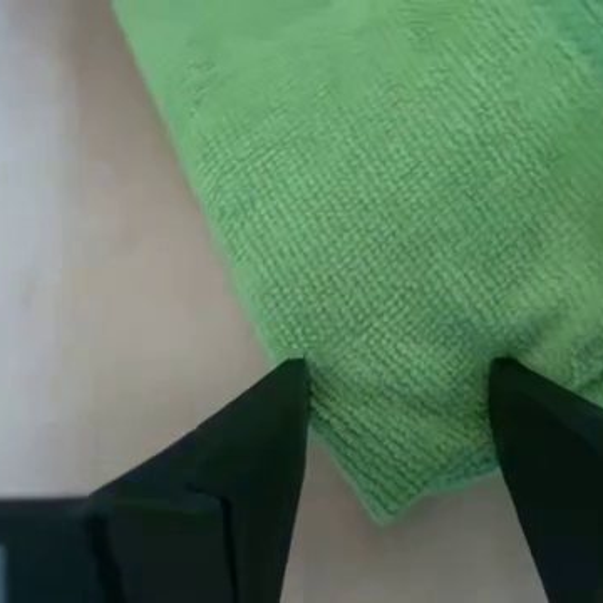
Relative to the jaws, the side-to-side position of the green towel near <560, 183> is 3.1 cm right.
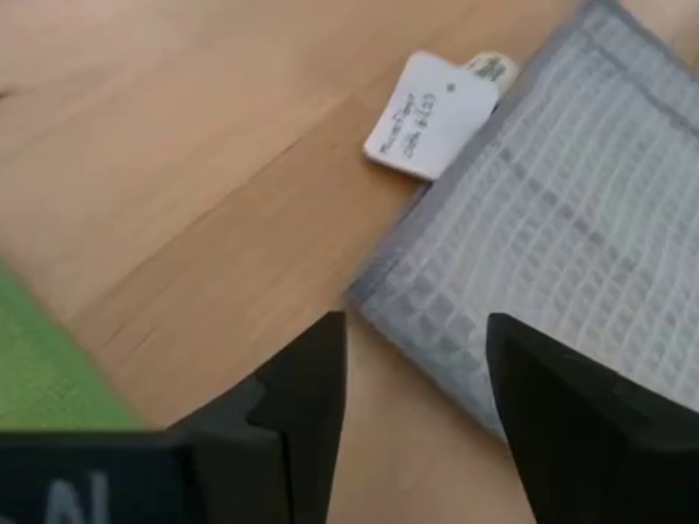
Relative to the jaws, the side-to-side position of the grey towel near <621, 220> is 9.1 cm right.
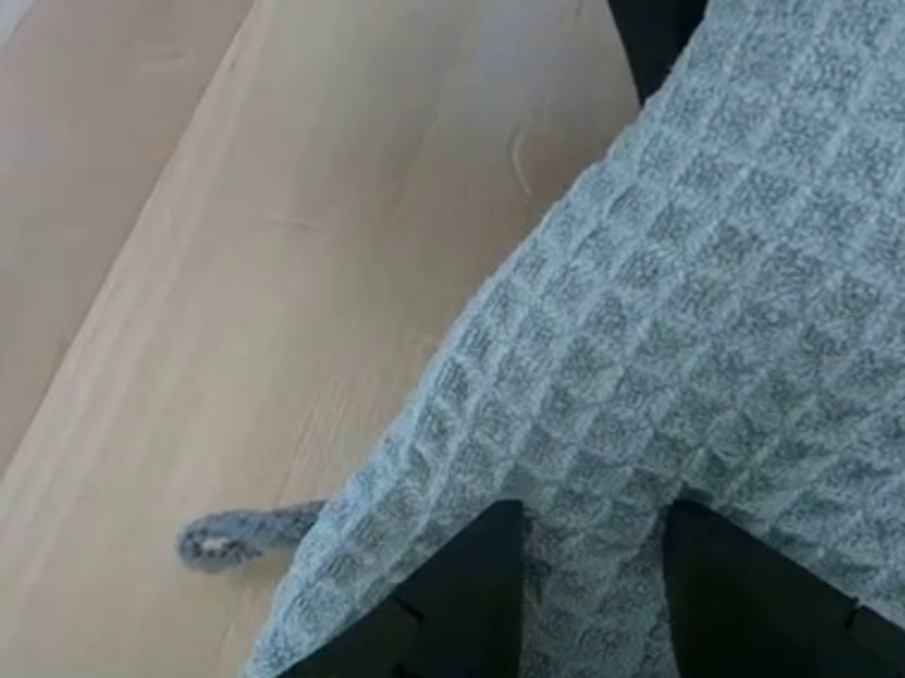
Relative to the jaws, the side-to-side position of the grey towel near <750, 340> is 1.8 cm right.
